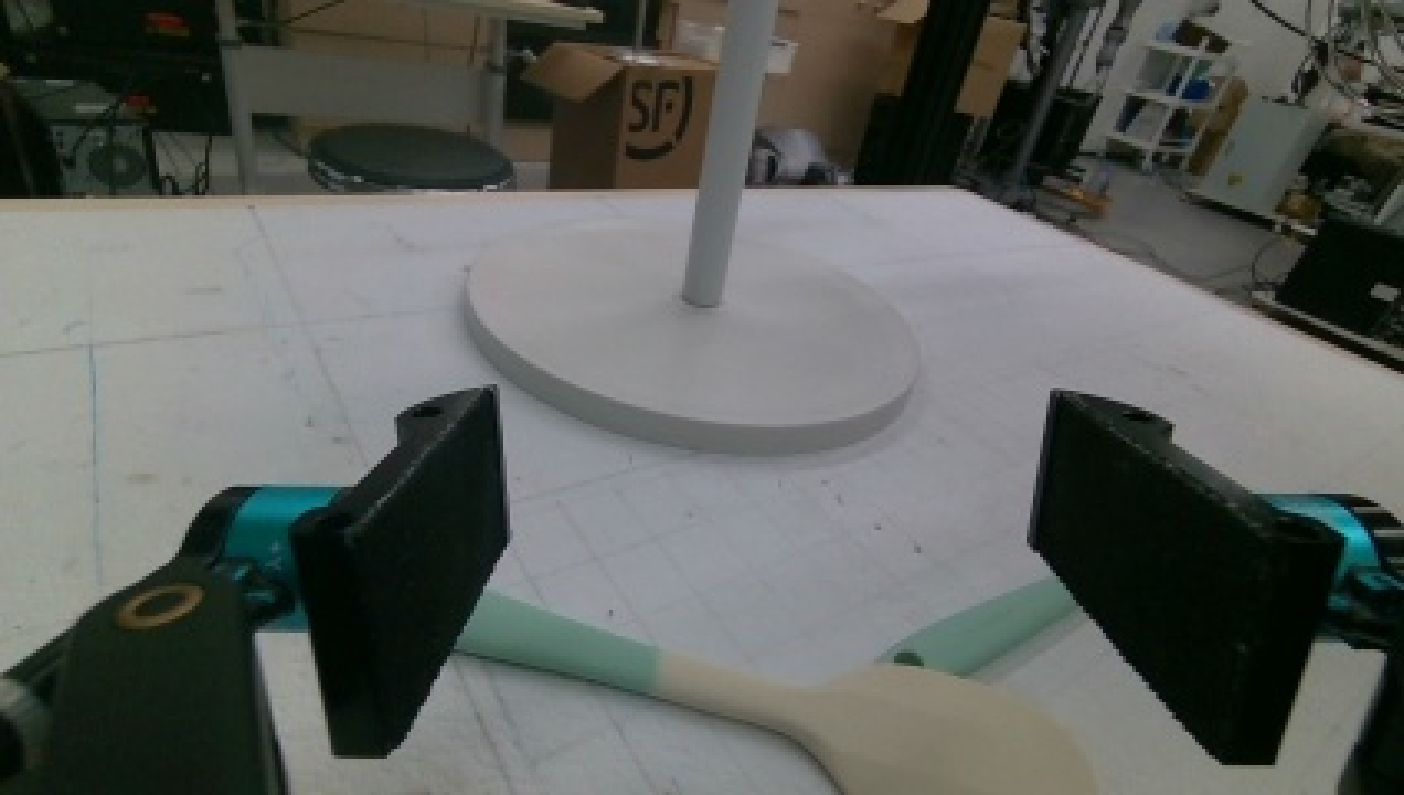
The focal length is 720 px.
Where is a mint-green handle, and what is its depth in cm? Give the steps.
Location: (968, 637)
Endpoints: (969, 611), (993, 658)
Size in pixels = √((993 - 969)² + (658 - 611)²) = 53 px
Physical size ≈ 1.4 cm
Depth = focal length × physical size / size in pixels = 720 × 1.4 / 53 = 19.0 cm
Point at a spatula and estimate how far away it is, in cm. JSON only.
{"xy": [908, 730], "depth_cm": 16.7}
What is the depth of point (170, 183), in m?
1.717
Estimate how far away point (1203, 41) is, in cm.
405.5
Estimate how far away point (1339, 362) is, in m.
0.466
